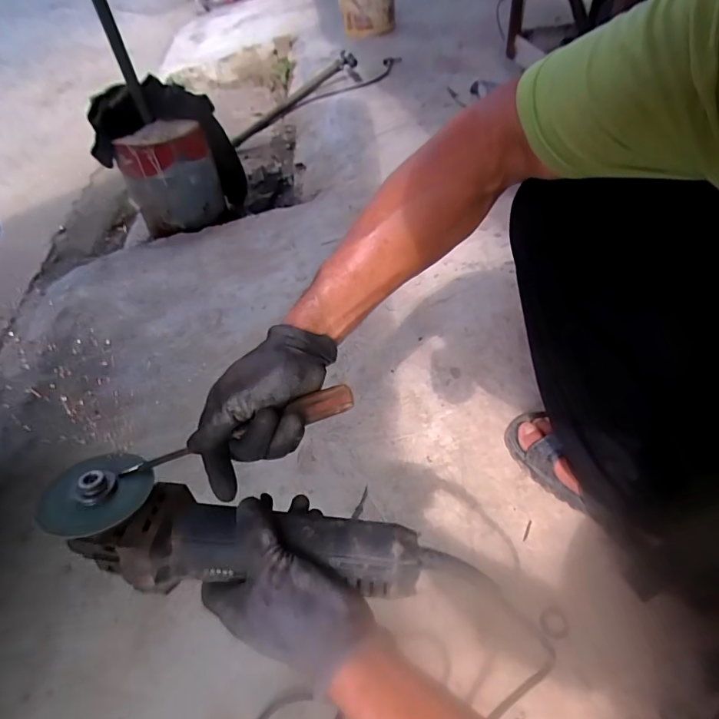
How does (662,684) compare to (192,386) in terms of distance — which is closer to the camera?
(662,684)

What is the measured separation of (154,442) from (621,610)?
753 mm

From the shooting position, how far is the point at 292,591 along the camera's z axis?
286mm

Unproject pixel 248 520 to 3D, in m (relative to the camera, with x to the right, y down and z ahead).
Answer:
(-0.082, 0.118, 0.321)

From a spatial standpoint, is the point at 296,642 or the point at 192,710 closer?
the point at 296,642

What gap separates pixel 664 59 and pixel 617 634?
554mm

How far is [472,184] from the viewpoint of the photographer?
13.77 inches

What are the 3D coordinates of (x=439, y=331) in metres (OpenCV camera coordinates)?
(0.151, -0.053, 0.827)

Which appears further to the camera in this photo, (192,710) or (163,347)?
(163,347)

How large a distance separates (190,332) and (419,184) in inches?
29.91

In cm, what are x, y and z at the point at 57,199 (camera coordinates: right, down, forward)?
(-113.5, -60.1, 163.8)

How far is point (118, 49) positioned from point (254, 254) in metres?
0.613

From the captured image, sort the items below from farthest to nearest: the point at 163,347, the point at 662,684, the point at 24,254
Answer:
the point at 24,254, the point at 163,347, the point at 662,684

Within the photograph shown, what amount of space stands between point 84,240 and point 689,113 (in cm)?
175.3

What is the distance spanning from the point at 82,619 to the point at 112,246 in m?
1.270

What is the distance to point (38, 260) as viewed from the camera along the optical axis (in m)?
1.372

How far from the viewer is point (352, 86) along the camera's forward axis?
1804 mm

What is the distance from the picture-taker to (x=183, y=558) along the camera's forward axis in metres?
0.332

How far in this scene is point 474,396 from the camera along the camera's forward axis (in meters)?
0.718

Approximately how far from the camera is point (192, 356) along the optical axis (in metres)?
0.921

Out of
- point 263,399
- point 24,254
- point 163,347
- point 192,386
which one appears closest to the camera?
point 263,399

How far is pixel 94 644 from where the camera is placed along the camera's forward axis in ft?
1.867

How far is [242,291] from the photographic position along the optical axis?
104.3 centimetres
